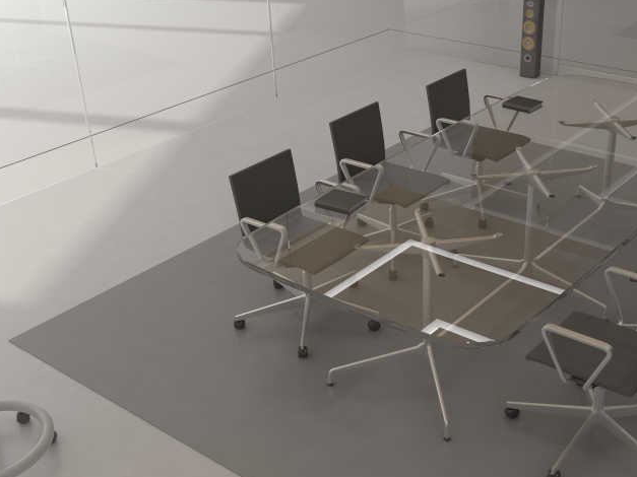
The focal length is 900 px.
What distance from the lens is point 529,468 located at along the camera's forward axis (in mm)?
3544

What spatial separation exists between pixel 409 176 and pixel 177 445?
167 centimetres

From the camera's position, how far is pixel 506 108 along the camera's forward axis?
5.19 meters

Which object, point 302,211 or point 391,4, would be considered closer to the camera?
point 302,211

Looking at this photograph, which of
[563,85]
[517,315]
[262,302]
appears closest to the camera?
[517,315]

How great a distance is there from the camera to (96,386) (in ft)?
13.9

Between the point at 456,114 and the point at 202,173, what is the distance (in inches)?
74.5

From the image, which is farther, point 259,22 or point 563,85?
point 259,22

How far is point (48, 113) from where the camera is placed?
622 cm

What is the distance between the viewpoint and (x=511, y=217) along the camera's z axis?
393 centimetres

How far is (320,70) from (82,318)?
4114 millimetres

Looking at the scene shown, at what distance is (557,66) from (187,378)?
5126mm

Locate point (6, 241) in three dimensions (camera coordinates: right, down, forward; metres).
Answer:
(-1.90, 0.02, 5.65)

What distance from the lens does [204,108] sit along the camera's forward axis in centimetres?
726

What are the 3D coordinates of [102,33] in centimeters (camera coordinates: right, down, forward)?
(-149, -141, 637)

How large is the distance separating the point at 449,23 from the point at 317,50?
55.1 inches

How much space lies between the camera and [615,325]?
3.66 metres

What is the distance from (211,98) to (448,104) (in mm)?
2406

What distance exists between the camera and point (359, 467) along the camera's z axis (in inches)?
143

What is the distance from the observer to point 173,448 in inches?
150

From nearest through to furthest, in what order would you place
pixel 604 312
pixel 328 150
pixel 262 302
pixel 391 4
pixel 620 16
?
pixel 604 312 → pixel 262 302 → pixel 328 150 → pixel 620 16 → pixel 391 4

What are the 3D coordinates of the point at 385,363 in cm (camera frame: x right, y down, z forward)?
(32, 59, 424)
